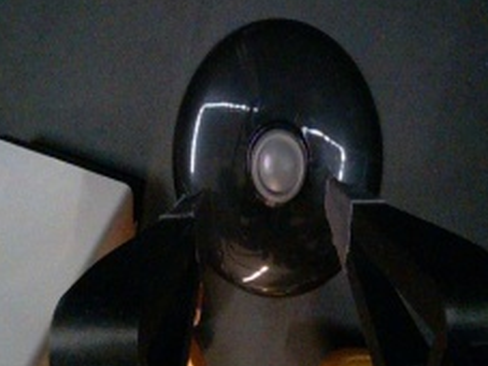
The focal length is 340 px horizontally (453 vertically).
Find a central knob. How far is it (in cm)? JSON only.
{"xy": [276, 160], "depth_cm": 16.0}
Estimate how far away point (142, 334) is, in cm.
7.2
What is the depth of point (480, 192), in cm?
17.6
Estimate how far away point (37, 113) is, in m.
0.186
